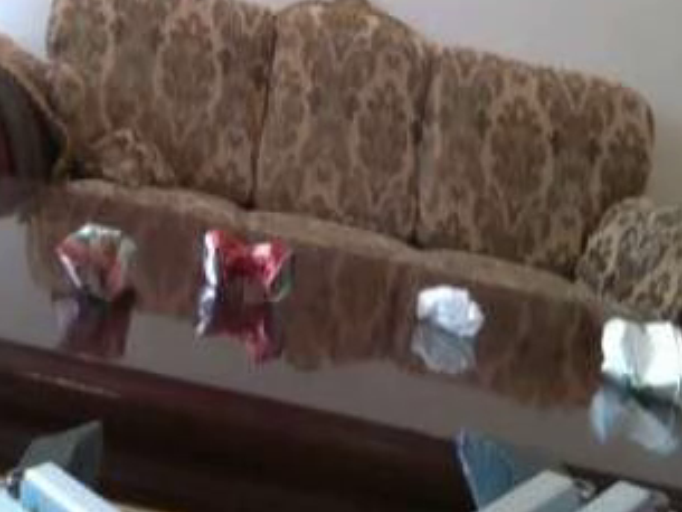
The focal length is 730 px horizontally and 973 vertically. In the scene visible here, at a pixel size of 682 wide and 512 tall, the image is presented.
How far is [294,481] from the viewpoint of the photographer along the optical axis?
1.994ft

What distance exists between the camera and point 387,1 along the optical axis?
2.663 metres

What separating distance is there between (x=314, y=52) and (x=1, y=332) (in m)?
1.901

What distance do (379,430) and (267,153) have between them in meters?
1.790

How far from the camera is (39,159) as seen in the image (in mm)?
1749

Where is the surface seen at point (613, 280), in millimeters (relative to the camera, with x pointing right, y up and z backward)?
(766, -47, -2209)

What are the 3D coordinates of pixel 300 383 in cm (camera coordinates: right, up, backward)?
(-3.8, -8.4, -65.0)

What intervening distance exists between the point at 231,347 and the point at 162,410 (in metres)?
0.118

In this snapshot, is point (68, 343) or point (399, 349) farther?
point (399, 349)

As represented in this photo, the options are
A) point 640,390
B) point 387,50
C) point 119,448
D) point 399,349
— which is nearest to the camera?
point 119,448

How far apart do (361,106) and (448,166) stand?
315 millimetres

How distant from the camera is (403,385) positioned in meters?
0.713

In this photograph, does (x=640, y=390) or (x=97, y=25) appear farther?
(x=97, y=25)

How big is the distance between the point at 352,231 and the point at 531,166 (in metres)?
0.650

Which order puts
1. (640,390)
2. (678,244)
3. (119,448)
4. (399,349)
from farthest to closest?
(678,244), (640,390), (399,349), (119,448)

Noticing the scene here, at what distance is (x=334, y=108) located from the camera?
237.8 centimetres

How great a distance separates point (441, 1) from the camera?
8.812 ft

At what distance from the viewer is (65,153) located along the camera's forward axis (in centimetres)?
181.5

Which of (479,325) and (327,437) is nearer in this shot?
(327,437)

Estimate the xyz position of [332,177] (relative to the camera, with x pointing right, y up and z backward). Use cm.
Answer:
(-3.6, 19.3, -235.8)

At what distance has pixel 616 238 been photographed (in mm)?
2317

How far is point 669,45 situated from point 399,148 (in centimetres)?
111.2

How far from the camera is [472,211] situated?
239.6 cm
